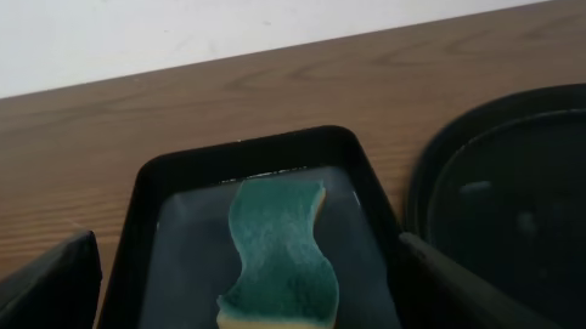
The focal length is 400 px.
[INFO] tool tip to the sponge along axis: 3in
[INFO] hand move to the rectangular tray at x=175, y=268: 2in to the left / 6in down / 6in forward
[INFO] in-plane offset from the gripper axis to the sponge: 1in to the right / 5in down
